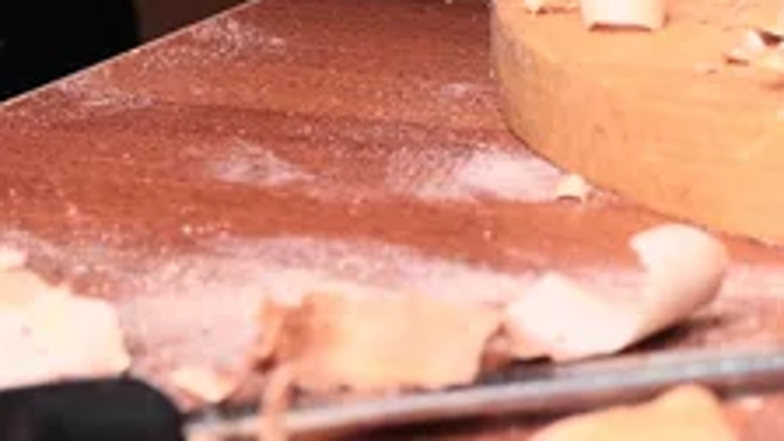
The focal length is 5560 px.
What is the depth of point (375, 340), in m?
0.701
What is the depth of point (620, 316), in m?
0.711
